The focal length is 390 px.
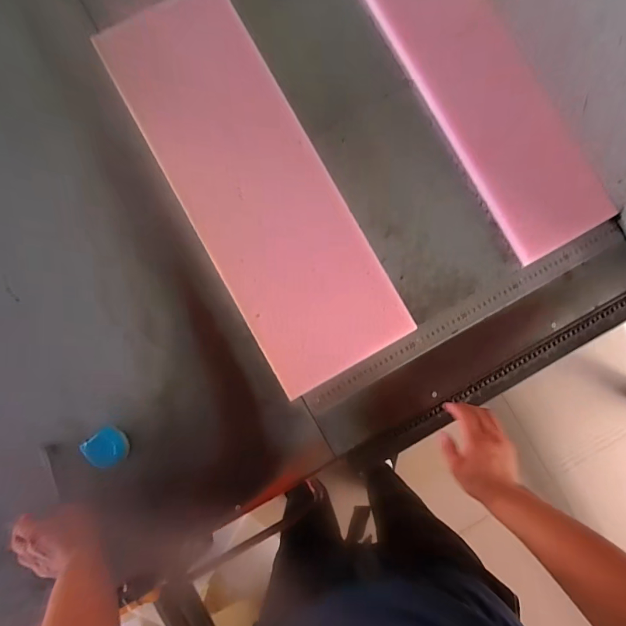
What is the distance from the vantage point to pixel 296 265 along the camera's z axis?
2.133ft

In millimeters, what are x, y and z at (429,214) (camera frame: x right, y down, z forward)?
(198, -162, 647)

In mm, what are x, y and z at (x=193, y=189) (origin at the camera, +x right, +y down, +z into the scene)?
(-190, -198, 683)

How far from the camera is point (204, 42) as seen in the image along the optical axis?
71.3cm

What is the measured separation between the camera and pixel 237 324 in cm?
64.1

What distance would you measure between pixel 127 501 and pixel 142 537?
65mm

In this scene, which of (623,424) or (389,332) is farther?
(623,424)

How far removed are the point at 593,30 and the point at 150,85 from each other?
668mm

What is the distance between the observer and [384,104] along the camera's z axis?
669 millimetres

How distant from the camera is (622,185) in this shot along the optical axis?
57.7 centimetres

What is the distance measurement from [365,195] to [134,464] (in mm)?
579

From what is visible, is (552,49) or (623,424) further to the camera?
(623,424)

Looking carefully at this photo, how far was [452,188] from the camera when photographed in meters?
0.645

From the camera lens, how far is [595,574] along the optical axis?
32.5 centimetres

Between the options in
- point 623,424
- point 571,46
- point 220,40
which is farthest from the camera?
point 623,424

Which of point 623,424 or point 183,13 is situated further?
point 623,424

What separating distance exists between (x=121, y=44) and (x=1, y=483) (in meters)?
0.749

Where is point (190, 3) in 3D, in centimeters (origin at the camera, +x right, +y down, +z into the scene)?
(-19.7, -51.1, 72.8)

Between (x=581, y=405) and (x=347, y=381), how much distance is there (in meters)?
1.086

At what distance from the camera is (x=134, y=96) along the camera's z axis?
0.707 m

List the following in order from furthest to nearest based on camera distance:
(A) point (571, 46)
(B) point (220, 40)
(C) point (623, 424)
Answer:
(C) point (623, 424), (B) point (220, 40), (A) point (571, 46)

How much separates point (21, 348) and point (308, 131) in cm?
61.1

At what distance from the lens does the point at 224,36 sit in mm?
708
